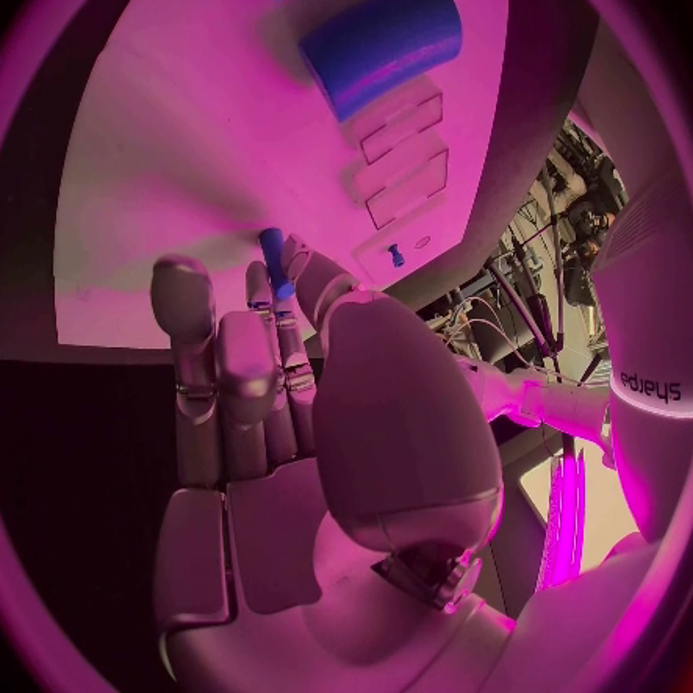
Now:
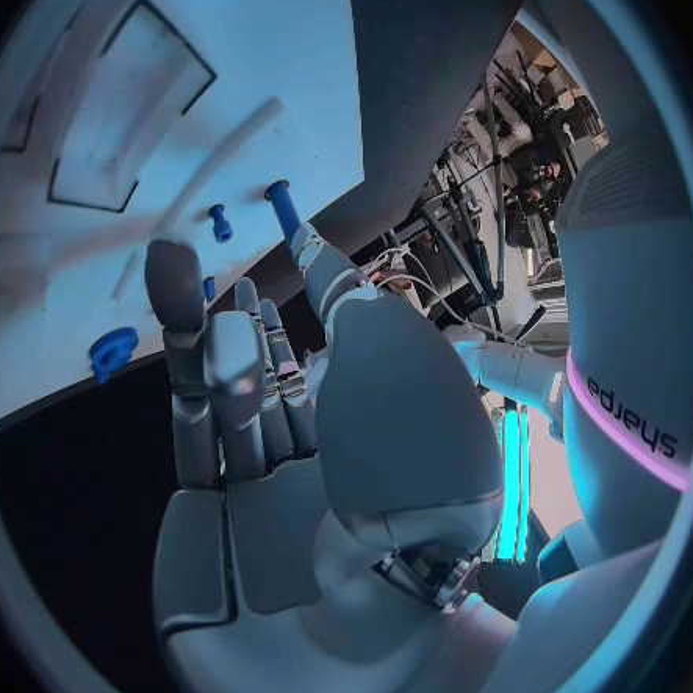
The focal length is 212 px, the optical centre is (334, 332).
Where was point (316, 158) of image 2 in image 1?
[445, 225]
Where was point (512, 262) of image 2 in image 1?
[572, 319]
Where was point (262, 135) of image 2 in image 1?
[431, 209]
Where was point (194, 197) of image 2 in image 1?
[387, 235]
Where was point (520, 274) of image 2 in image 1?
[581, 335]
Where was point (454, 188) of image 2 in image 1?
[517, 247]
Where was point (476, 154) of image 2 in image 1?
[534, 210]
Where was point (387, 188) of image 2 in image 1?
[471, 248]
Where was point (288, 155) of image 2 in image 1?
[434, 222]
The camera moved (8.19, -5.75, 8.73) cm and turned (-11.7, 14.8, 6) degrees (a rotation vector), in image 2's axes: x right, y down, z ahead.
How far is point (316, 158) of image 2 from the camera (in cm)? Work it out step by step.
Match in image 1: (445, 225)
Lens distortion: too large to triangulate
Depth by eye ≈ 15.4 cm
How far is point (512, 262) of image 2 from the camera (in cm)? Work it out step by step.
Match in image 1: (572, 319)
Lens distortion: too large to triangulate
Depth by eye ≈ 248.2 cm
